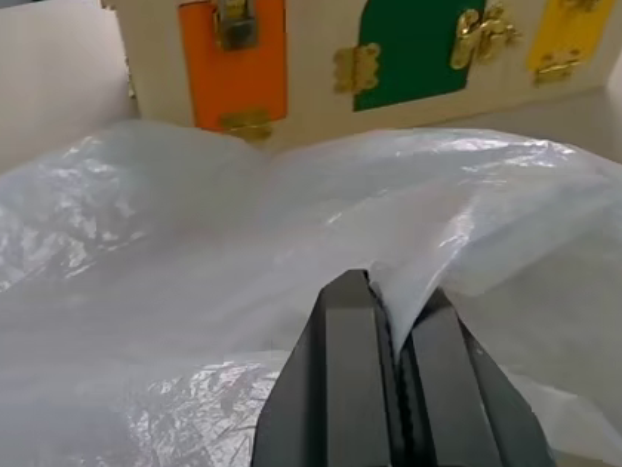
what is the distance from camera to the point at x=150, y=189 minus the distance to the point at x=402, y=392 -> 139 mm.
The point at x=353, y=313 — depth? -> 78 mm.
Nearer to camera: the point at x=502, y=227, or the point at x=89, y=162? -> The point at x=502, y=227.
